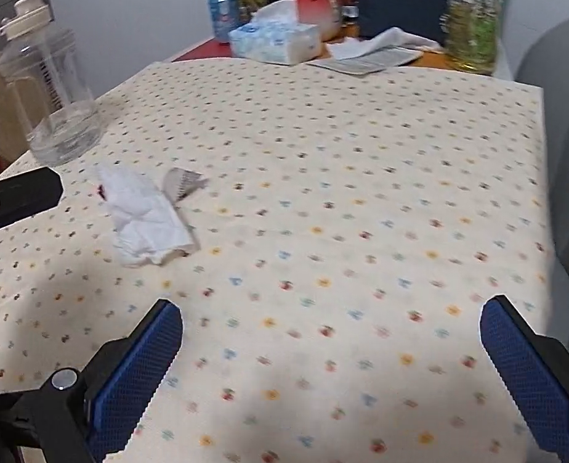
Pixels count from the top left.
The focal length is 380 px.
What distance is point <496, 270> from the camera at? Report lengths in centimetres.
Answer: Its depth is about 23.9 centimetres.
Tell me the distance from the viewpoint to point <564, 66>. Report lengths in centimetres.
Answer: About 47.3 centimetres from the camera.
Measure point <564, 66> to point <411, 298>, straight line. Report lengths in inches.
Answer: It's about 22.1 inches.
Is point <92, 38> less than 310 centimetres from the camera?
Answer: yes
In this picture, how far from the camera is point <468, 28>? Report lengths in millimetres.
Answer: 448 millimetres.
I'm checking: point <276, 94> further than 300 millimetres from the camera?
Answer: yes
